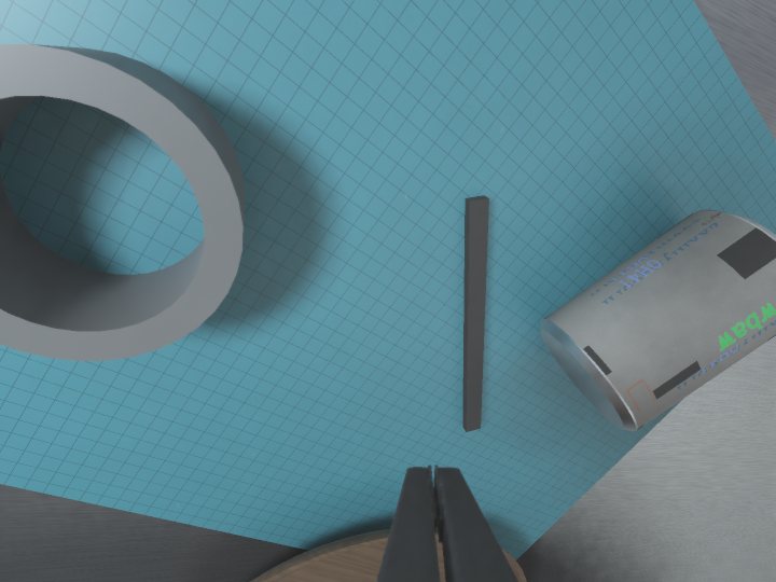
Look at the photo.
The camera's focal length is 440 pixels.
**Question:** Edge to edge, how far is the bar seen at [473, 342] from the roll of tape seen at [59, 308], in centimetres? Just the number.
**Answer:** 10

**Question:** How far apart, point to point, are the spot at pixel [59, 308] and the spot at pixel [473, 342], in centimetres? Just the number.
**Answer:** 20

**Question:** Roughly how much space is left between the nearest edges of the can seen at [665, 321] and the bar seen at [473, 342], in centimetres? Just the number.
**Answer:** 3

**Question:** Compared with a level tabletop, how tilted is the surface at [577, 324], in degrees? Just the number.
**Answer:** 88

